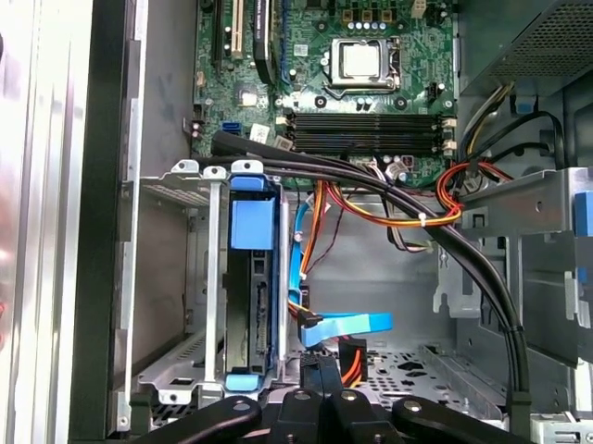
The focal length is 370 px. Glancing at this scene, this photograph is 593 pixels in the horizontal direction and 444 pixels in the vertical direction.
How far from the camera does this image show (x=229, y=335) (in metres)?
0.198

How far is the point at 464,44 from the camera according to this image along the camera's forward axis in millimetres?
344

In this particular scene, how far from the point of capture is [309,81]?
347 mm

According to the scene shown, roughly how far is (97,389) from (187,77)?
27.1 centimetres

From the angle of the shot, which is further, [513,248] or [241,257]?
[513,248]

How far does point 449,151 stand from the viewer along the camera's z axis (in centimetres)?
33.6

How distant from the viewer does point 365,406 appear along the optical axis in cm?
10.4

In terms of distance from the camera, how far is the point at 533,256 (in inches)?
9.08

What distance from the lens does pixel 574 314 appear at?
0.589 ft

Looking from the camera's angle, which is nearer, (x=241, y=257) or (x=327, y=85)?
(x=241, y=257)

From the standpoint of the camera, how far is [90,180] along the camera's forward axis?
18.5cm

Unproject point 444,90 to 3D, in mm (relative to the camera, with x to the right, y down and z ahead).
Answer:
(139, -129, 343)

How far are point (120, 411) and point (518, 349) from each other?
0.218 meters

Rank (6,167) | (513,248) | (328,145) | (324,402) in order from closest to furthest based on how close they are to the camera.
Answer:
1. (324,402)
2. (513,248)
3. (328,145)
4. (6,167)

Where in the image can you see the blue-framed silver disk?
[252, 296]

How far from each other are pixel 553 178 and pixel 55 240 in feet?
1.371

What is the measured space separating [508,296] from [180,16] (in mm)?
335

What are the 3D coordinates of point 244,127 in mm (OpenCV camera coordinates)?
(-50, -94, 346)
